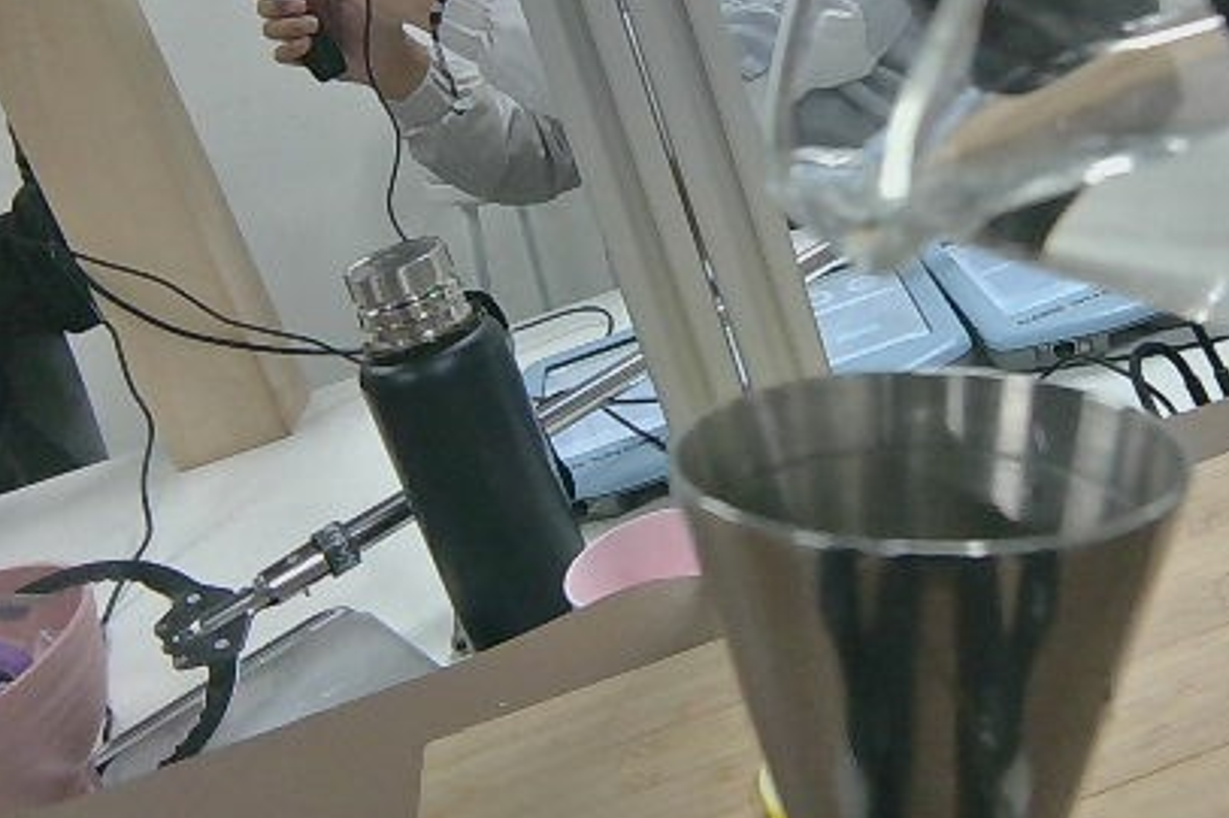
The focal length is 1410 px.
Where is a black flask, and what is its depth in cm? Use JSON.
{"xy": [440, 377], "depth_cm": 64.1}
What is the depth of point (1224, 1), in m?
0.138
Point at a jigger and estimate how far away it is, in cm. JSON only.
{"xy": [930, 546], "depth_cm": 10.6}
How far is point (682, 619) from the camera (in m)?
0.518
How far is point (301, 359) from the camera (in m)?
1.189
